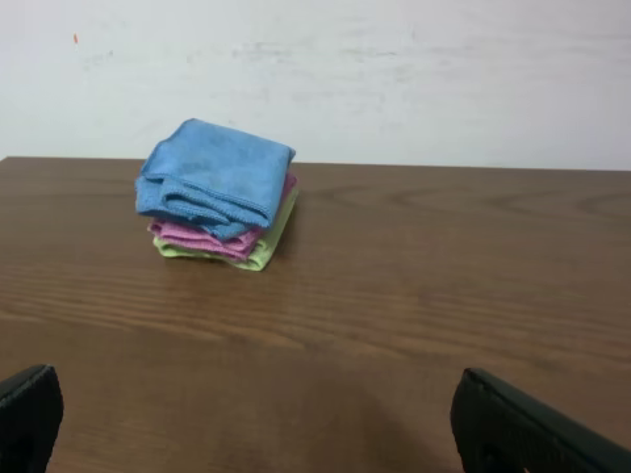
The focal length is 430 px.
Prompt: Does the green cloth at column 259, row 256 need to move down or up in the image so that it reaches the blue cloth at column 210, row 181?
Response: up

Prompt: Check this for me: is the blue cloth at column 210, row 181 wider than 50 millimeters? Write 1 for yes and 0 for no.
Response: 1

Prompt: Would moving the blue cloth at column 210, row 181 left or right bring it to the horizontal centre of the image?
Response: right

